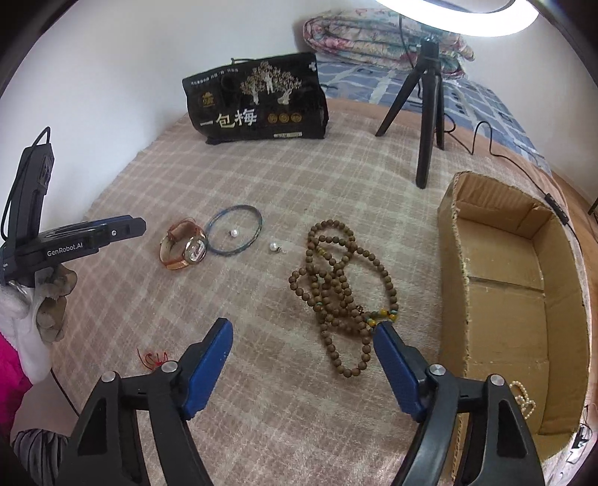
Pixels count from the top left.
Operator: How far does the surface at x=279, y=181 sit from the tripod located at x=428, y=111 in m? A rough figure will do.
Robot: 0.22 m
Operator: Quick one: depth of the surface at x=234, y=437 in m? A rough figure will do.
Robot: 0.14 m
Operator: camera-to-surface at x=279, y=181 minus camera-to-surface at x=404, y=214 in m? A rough figure will do.
Robot: 0.05 m
Operator: Where along the depth axis is the tripod located at x=428, y=111, counting from the camera in m? A rough figure will do.
Robot: 0.21 m
